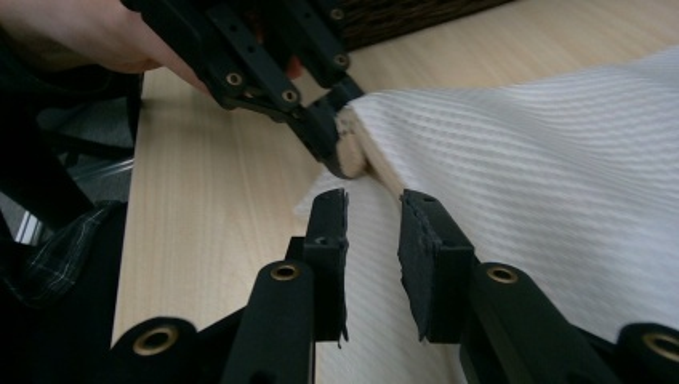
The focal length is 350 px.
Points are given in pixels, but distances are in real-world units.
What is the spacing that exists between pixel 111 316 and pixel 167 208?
0.106 metres

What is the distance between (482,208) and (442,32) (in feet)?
0.611

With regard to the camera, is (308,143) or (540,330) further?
(308,143)

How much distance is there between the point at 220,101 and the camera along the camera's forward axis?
14.4 cm

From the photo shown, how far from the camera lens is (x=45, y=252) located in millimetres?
305

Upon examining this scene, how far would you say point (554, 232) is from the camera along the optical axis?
0.129m

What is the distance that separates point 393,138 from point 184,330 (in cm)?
10.7

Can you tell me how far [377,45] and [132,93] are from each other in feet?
0.674

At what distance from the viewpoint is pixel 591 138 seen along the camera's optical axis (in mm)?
176

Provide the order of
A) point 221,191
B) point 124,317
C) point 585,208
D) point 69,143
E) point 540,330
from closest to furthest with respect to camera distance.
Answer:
point 540,330 → point 585,208 → point 124,317 → point 221,191 → point 69,143

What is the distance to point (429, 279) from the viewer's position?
73 mm

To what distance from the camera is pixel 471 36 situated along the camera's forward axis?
0.859ft

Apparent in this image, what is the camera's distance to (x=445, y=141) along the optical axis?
14.8 centimetres

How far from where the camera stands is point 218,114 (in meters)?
0.269

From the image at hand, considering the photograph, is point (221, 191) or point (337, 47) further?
point (221, 191)

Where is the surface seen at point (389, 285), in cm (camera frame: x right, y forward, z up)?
(2.5, 16.7, -4.4)

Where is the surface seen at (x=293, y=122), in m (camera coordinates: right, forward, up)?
(-0.019, 0.153, 0.031)
